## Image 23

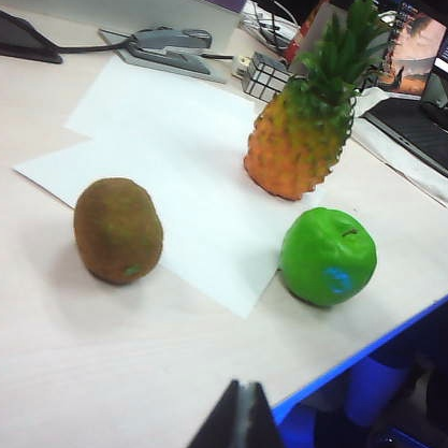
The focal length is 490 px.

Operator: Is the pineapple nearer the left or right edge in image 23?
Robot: Right.
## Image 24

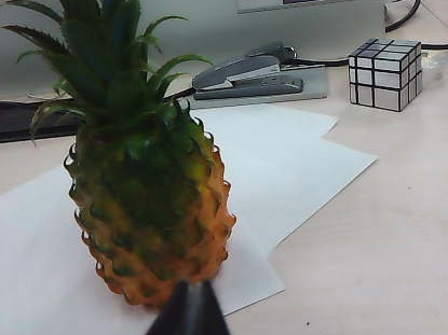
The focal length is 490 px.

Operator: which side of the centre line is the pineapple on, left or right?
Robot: Left.
